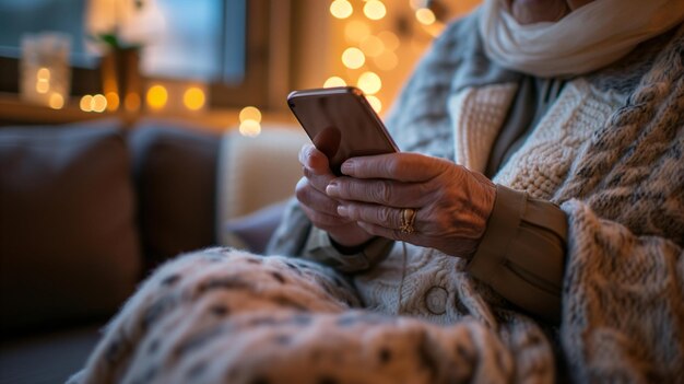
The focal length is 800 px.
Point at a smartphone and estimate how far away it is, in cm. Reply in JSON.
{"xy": [341, 124], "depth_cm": 72.5}
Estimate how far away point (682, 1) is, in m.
0.811
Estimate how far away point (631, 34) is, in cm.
82.4
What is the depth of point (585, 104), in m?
0.843
